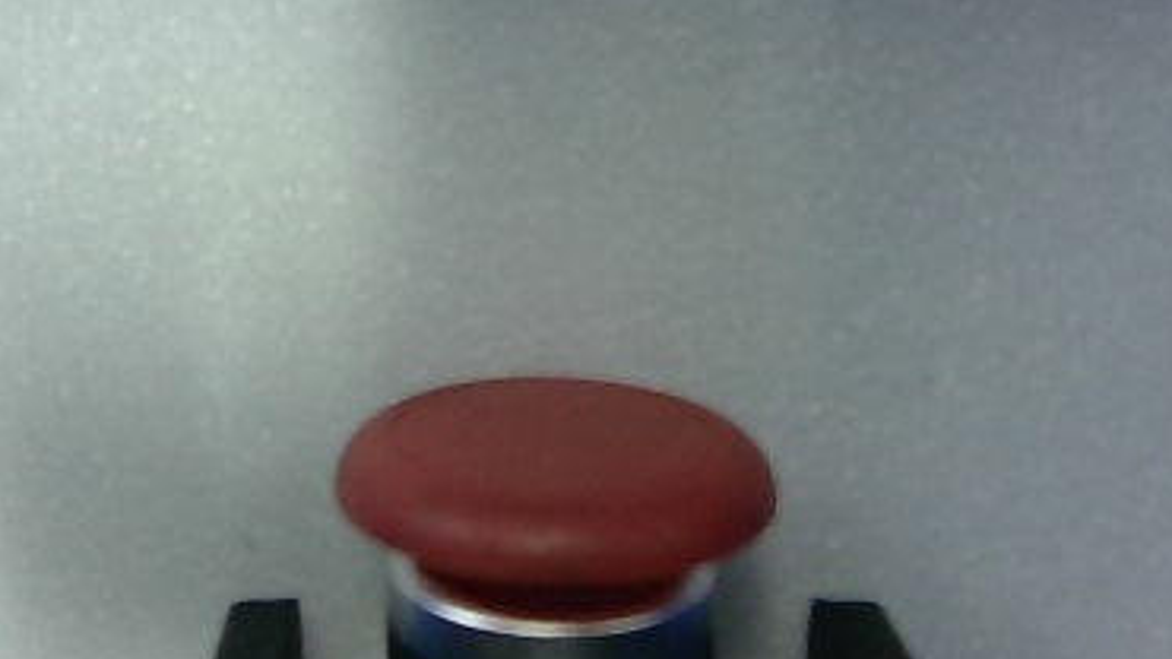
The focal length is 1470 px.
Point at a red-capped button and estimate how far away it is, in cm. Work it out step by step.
Pixel: (552, 499)
Endpoints: (337, 499), (774, 499)
Size in the image = 774 − 337 = 437 px
Physical size ≈ 4.2 cm
Depth = focal length × physical size ÷ size in the image = 1470 × 4.2 ÷ 437 = 14.1 cm
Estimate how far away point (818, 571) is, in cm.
16.9
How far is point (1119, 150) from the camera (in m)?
0.164
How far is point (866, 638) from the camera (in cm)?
14.4
